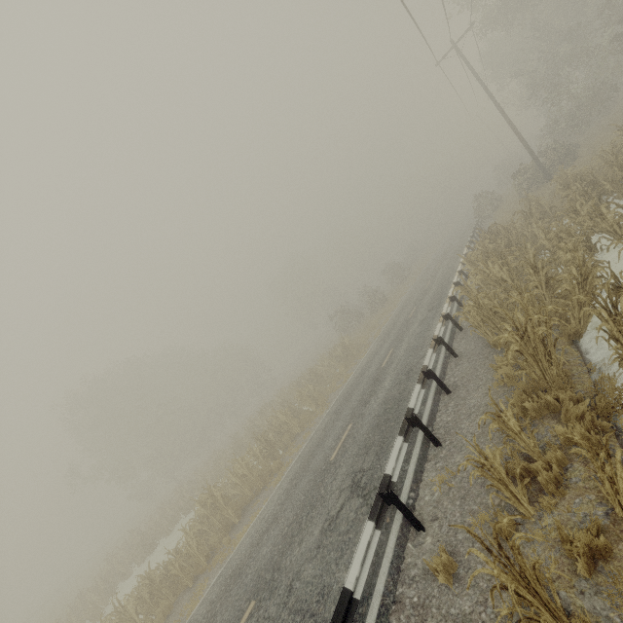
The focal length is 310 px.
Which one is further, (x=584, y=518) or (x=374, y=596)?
(x=374, y=596)

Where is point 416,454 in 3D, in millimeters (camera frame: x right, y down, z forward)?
(2405, 3278, 7160)

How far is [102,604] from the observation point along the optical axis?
60.0 feet

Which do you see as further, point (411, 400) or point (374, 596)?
point (411, 400)

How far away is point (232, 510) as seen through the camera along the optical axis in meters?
12.7

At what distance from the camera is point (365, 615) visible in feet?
15.4

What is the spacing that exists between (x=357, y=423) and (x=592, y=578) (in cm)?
798

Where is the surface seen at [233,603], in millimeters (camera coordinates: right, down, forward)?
(-1876, 6979, 7457)

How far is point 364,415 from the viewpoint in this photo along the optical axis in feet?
37.0

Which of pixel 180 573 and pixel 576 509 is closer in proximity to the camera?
pixel 576 509

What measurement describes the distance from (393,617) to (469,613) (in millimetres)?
1197

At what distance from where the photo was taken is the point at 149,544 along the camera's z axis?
2139cm

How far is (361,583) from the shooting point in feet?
14.8

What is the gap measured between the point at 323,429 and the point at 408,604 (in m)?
9.31

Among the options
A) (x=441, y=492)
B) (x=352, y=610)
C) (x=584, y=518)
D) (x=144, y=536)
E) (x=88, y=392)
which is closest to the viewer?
(x=584, y=518)

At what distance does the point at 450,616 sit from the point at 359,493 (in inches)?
138

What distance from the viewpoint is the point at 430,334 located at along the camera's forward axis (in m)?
13.6

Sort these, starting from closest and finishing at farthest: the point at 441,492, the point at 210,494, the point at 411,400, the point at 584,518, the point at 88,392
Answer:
1. the point at 584,518
2. the point at 441,492
3. the point at 411,400
4. the point at 210,494
5. the point at 88,392

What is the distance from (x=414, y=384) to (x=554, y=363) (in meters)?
5.19

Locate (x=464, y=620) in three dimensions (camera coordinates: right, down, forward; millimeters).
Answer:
(1881, 3792, 3822)
